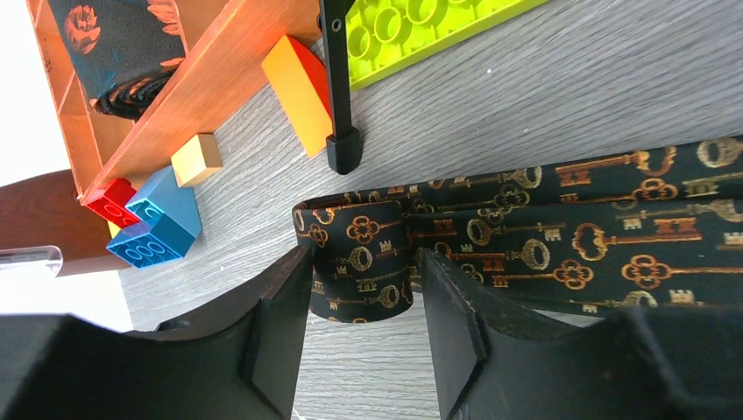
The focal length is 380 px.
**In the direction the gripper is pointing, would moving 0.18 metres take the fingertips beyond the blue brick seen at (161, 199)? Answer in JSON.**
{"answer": true}

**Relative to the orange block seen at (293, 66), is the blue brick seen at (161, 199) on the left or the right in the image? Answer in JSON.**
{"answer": "left"}

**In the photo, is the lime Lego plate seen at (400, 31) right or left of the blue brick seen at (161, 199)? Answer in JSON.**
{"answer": "right"}

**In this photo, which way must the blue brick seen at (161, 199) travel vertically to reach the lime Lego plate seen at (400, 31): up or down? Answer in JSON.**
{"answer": "up"}

